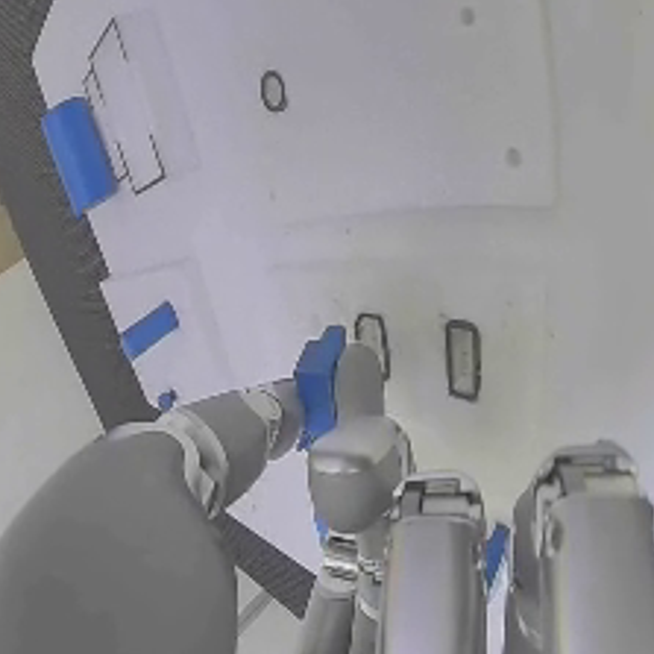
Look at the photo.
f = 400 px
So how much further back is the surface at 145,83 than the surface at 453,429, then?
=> 23 millimeters
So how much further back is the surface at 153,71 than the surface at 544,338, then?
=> 55 millimeters
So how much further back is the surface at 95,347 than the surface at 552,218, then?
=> 356 millimeters
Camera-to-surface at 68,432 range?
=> 1279 millimeters
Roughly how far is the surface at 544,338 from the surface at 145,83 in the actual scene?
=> 180 millimeters
